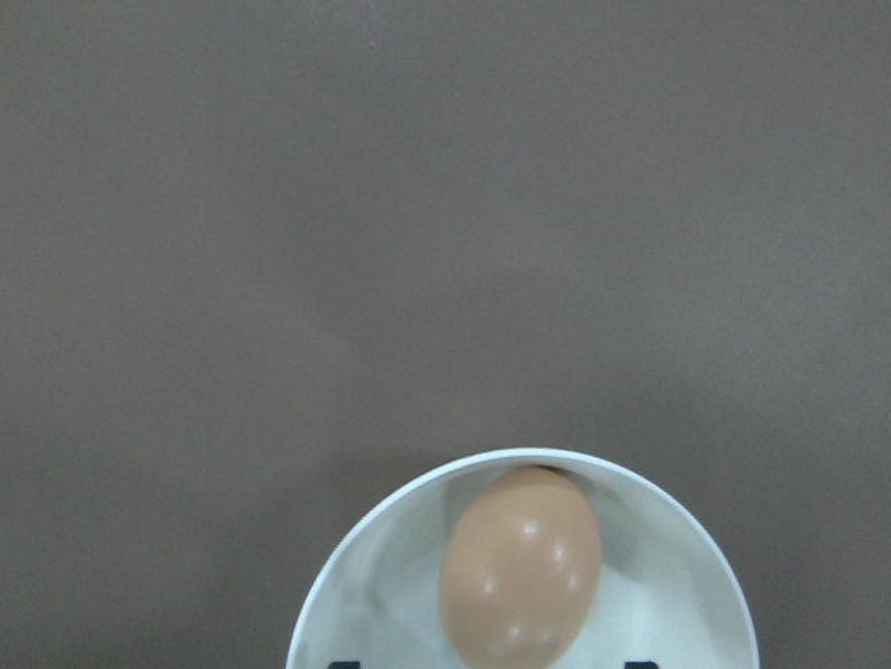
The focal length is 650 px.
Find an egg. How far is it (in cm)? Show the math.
Location: (524, 554)
Edge pixels: (442, 567), (600, 567)
Span in pixels = 600 - 442 = 158 px
True span: about 4.4 cm
Depth = focal length * true span / span in pixels = 650 * 4.4 / 158 = 18.1 cm
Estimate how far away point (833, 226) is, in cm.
22.3
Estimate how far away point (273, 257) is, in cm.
20.6
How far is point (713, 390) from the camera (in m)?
0.217
